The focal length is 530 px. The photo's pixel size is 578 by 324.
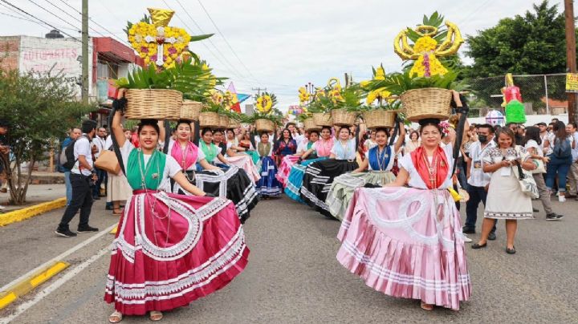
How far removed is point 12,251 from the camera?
298 inches

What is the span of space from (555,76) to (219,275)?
20988 millimetres

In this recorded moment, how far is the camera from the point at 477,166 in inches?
339

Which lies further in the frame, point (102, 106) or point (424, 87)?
point (102, 106)

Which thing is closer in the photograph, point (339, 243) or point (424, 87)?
point (424, 87)

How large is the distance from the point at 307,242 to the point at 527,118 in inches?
728

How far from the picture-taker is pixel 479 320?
452 cm

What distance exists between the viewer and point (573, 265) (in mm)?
6484

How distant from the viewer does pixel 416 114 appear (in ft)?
16.9

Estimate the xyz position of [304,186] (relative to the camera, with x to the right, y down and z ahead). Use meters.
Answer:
(0.34, 0.53, 11.42)

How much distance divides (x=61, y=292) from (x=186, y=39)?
11.3 feet

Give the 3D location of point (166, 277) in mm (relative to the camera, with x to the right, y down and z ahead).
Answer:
(-1054, 999, 4539)

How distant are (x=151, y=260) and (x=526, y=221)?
26.3 feet

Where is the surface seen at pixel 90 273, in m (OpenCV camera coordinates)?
(-2.37, 1.34, 6.30)

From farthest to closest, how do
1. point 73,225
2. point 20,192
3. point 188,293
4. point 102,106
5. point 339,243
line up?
point 102,106 > point 20,192 > point 73,225 > point 339,243 > point 188,293

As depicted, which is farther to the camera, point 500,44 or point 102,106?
point 500,44

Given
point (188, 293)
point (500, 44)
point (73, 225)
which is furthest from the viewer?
point (500, 44)

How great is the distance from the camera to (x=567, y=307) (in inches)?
191

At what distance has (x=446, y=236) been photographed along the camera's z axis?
15.8ft

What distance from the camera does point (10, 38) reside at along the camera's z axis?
28.4 meters

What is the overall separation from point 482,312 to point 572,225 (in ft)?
19.3

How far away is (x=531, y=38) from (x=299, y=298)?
33887mm

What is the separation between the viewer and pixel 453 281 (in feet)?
15.3
